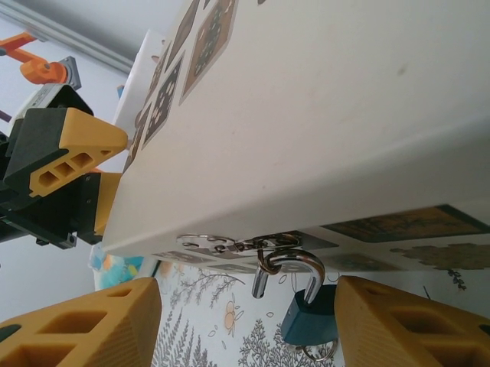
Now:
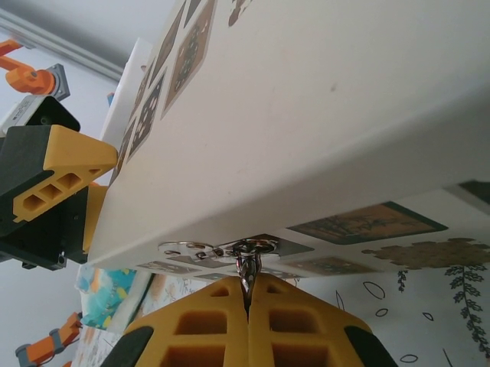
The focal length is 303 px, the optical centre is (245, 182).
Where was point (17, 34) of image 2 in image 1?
[30, 27]
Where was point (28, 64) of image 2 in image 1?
[41, 57]
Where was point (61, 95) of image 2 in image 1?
[73, 87]
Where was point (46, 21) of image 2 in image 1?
[59, 14]
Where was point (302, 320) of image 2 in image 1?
on the gripper
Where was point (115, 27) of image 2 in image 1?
[126, 20]
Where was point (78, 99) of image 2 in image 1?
[89, 91]
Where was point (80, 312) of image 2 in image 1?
hidden
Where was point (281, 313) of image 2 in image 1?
on the gripper
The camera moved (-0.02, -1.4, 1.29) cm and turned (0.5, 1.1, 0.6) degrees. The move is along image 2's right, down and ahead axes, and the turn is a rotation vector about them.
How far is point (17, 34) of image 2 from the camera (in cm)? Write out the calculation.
Match in image 1: (30, 27)
Lens distortion: small
Corrected for the turn = (30, 27) rotated by (-0.5, -1.1, -0.6) degrees = (20, 30)
Parallax in y = 30 - 34 = -4 px, too small to triangulate
Depth ≈ 66.0 cm
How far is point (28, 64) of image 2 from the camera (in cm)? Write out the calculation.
Match in image 1: (41, 57)
Lens distortion: small
Corrected for the turn = (41, 57) rotated by (-0.5, -1.1, -0.6) degrees = (32, 61)
Parallax in x = 32 - 28 = 4 px, too small to triangulate
Depth ≈ 66.9 cm
